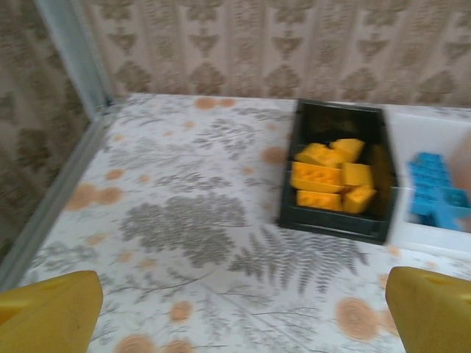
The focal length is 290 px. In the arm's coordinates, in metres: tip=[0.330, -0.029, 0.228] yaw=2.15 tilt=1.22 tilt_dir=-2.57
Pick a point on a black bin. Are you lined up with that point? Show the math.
Black bin: pixel (331, 224)
Where the gripper would land if it went straight down: below the picture
Error right in the picture ≈ 0.102 m
Error up in the picture ≈ 0.142 m
Picture right, in the arm's axes = (cos(yaw), sin(yaw)) = (cos(2.15), sin(2.15)) = (-0.547, 0.837)
Picture up, in the arm's axes = (-sin(yaw), cos(yaw)) = (-0.837, -0.547)
Move = error right × picture right + error up × picture up = 0.102 × (-0.547, 0.837) + 0.142 × (-0.837, -0.547) = (-0.175, 0.008) m
Goal = tip + move = (0.330, -0.029) + (-0.175, 0.008) = (0.155, -0.021) m
Distance to move = √((-0.175)² + 0.008²) = 0.175 m
Lined up (within 0.02 m)? 0.175 ≥ 0.02, so no
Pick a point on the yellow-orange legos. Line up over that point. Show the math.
Yellow-orange legos: pixel (331, 181)
Where the gripper would land if it went straight down: below the picture
Error right in the picture ≈ 0.122 m
Error up in the picture ≈ 0.216 m
Picture right, in the arm's axes = (cos(yaw), sin(yaw)) = (cos(2.15), sin(2.15)) = (-0.547, 0.837)
Picture up, in the arm's axes = (-sin(yaw), cos(yaw)) = (-0.837, -0.547)
Move = error right × picture right + error up × picture up = 0.122 × (-0.547, 0.837) + 0.216 × (-0.837, -0.547) = (-0.248, -0.016) m
Goal = tip + move = (0.330, -0.029) + (-0.248, -0.016) = (0.082, -0.045) m
Distance to move = √((-0.248)² + (-0.016)²) = 0.249 m
Lined up before the move (within 0.02 m)? 0.249 ≥ 0.02, so no
